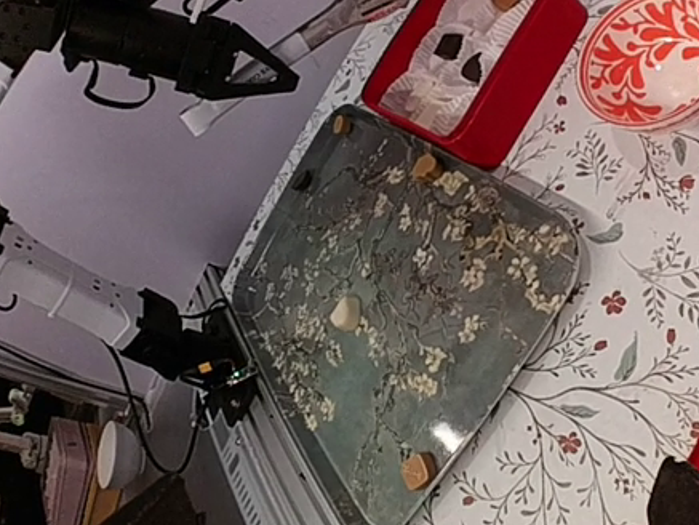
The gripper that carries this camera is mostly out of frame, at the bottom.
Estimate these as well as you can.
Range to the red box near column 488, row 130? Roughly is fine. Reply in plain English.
The distance between the lens and the red box near column 488, row 130 is 0.44 m.
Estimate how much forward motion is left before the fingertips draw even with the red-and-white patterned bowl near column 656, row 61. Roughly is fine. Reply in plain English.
Moving straight along its axis, the tool tip reaches the level of the red-and-white patterned bowl near column 656, row 61 after 0.32 m.
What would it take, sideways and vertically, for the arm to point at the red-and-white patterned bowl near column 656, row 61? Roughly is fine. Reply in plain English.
Lining up the fingers on the red-and-white patterned bowl near column 656, row 61 means moving them 0.17 m to the right and 0.04 m up.
